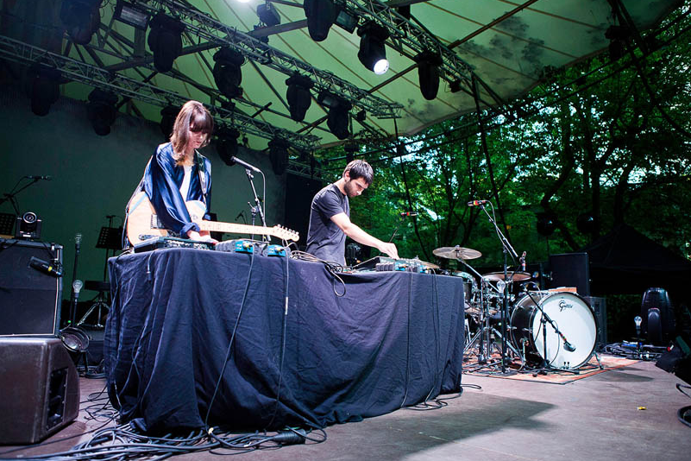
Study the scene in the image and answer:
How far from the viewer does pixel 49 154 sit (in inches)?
445

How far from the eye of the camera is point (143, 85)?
1090cm

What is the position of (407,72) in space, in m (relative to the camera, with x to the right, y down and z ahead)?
(1.44, -3.67, 10.81)

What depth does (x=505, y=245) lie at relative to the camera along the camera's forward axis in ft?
18.7

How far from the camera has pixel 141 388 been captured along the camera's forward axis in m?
2.51

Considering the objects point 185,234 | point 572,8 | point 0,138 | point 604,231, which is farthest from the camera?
point 604,231

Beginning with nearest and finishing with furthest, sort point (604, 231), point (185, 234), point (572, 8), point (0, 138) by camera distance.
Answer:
point (185, 234) < point (572, 8) < point (0, 138) < point (604, 231)

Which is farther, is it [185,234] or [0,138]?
[0,138]

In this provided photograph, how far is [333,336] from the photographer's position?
311 cm

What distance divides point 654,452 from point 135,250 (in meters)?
3.18

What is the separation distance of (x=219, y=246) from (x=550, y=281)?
27.1 feet

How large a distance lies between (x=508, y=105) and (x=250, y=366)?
427 inches

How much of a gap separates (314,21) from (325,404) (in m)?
5.90

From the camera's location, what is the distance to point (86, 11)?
7.50m

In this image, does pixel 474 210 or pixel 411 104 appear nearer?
pixel 411 104

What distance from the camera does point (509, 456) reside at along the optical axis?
2.40 metres

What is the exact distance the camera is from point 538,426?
10.2ft

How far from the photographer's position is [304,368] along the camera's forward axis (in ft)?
9.58

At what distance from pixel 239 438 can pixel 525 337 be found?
4.60 meters

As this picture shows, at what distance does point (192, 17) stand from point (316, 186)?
28.3 feet

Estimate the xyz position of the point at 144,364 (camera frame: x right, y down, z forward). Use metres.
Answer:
(-1.08, 0.72, 2.51)

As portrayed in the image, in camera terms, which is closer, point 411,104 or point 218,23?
point 218,23

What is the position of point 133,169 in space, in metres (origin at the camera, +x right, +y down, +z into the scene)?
(-5.86, -1.68, 12.91)
